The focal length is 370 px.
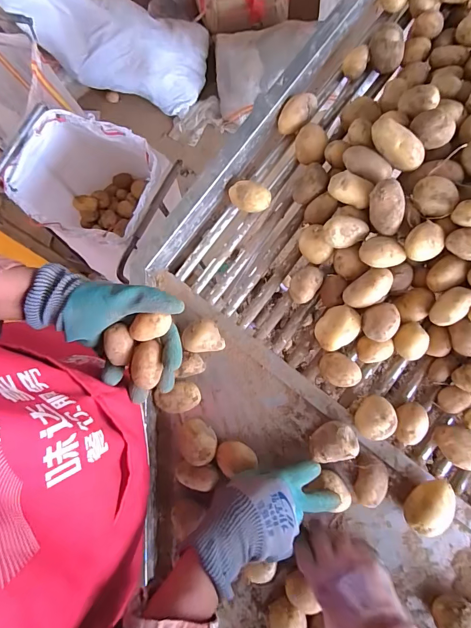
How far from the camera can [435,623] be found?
447mm

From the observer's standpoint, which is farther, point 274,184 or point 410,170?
point 274,184

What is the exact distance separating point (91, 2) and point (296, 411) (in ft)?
4.464

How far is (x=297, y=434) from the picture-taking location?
1.714ft

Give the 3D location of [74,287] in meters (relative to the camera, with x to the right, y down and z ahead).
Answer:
(-0.162, -0.028, 0.376)

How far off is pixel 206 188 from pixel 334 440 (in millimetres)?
389

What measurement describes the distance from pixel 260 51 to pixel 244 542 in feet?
4.679

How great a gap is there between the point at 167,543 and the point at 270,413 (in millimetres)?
221

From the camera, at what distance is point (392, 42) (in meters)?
0.532

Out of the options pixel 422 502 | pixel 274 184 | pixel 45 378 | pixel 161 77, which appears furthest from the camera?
pixel 161 77

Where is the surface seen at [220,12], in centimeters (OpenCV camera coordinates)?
(-5.3, -111.3, 132.1)

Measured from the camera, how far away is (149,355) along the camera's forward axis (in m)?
0.391

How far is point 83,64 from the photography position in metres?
1.174

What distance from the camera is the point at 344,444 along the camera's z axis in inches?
18.73

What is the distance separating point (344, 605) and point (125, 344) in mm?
350

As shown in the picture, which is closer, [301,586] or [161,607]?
[161,607]

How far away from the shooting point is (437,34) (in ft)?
1.802

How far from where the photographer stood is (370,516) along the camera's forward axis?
1.642ft

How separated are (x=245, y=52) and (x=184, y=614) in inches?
56.94

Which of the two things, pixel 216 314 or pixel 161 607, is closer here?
pixel 161 607

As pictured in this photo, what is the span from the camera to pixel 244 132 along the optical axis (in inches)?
20.72

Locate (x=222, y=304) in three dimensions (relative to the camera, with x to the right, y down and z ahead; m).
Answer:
(-0.019, -0.015, 0.557)

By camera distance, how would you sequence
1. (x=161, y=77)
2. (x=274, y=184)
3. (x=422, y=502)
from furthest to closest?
(x=161, y=77)
(x=274, y=184)
(x=422, y=502)
